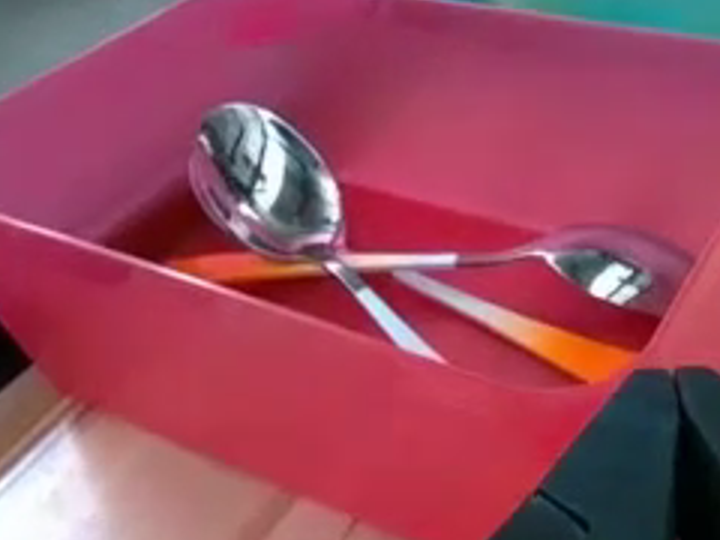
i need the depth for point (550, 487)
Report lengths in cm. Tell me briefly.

About 7.4 centimeters.

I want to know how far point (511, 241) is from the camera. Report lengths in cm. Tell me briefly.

Depth: 28.7 centimeters.

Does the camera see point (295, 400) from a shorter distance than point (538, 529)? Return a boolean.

False

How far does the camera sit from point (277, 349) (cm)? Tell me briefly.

18.4 centimeters, roughly.

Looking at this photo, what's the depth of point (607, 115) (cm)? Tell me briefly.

Around 25.6 centimeters.

